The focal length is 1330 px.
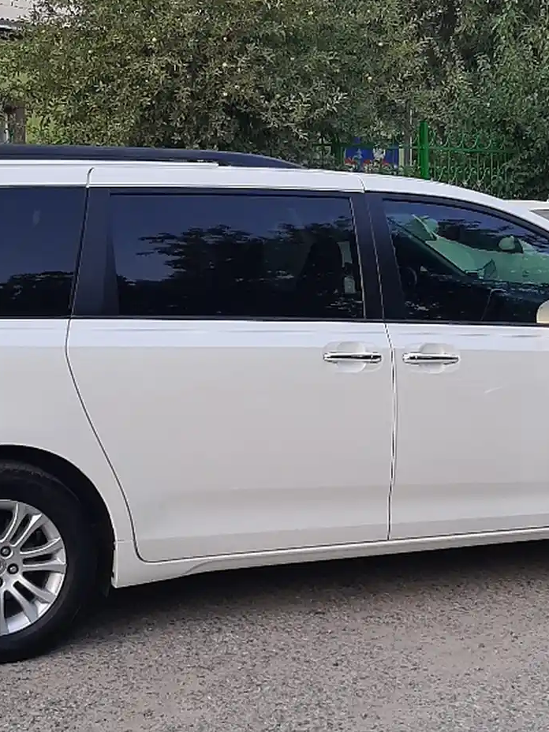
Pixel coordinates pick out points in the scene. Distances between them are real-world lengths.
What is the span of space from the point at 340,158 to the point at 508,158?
18.1 ft

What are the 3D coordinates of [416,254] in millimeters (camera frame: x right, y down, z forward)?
(562, -441, 5261)

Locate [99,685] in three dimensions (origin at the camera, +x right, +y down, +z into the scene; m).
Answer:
(-0.58, 1.06, 4.46)

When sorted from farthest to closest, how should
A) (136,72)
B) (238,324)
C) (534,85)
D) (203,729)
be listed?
(534,85) → (136,72) → (238,324) → (203,729)

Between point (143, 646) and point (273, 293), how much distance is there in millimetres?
1381

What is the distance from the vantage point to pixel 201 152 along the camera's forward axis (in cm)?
532

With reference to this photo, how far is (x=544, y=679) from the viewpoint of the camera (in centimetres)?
447

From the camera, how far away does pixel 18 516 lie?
15.1 feet

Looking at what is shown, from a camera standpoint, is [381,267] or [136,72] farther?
[136,72]

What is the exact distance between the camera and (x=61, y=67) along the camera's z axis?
15.3m

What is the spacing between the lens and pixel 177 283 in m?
4.90

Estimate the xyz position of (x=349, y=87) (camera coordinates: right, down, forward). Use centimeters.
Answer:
(88, -331, 1577)

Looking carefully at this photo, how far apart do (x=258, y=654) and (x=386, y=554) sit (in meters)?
1.01

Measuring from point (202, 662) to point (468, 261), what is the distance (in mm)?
1905

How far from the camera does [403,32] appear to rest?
16.7 m

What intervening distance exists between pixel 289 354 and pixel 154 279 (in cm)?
56

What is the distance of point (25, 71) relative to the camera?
51.6 feet

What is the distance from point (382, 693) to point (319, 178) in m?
2.00

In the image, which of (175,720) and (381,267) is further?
(381,267)

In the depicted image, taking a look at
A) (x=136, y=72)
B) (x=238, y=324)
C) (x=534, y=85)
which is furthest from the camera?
(x=534, y=85)

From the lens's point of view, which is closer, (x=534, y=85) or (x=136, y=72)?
(x=136, y=72)

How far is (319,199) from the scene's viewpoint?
5.16m

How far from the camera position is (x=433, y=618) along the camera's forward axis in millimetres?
5154
